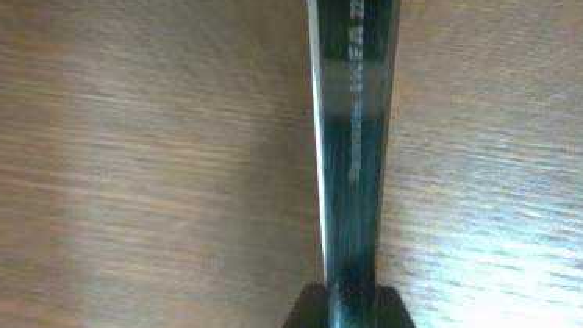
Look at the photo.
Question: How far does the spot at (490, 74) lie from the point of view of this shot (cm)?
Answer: 12.1 centimetres

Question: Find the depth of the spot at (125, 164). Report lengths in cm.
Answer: 15.0 centimetres

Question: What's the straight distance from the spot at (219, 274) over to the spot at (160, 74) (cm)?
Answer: 6.1 centimetres

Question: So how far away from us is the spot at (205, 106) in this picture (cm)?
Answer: 13.9 centimetres

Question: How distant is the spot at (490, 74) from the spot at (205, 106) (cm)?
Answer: 7.5 centimetres

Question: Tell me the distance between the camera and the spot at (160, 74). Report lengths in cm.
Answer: 13.9 centimetres

